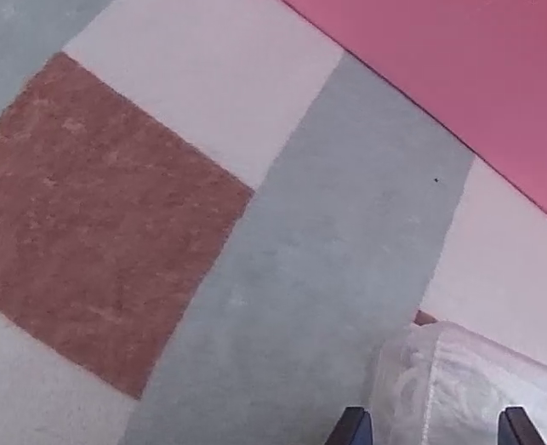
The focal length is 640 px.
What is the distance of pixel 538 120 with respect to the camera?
0.203m

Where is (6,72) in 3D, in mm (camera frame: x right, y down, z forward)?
(-75, -41, 161)

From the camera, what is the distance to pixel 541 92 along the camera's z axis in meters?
0.193

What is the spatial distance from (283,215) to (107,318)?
0.061m

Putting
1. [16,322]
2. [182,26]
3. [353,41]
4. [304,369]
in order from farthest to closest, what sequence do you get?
1. [353,41]
2. [182,26]
3. [304,369]
4. [16,322]

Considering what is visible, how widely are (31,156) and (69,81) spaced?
0.083 feet

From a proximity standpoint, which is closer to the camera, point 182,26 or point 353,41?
point 182,26

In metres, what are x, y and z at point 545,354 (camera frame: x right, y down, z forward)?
(0.099, 0.048, 0.214)

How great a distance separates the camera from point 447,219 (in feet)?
0.704

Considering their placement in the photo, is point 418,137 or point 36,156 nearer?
point 36,156

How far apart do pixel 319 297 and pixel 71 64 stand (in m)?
0.098

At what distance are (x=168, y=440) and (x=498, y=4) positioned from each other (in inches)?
6.02

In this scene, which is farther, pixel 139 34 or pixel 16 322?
pixel 139 34

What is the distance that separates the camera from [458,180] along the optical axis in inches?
8.79

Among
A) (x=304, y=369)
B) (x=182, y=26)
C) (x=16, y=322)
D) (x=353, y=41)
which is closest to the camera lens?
(x=16, y=322)

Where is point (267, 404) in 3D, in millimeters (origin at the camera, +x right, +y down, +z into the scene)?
(-3, 47, 163)

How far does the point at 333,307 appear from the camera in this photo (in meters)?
0.182

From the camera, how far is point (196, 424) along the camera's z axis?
0.153 m

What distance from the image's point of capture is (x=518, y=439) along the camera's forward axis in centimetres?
11.3

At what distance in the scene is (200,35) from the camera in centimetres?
19.4

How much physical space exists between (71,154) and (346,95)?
0.096 meters

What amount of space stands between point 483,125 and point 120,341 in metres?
0.146

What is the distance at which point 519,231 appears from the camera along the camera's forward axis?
23.0 centimetres
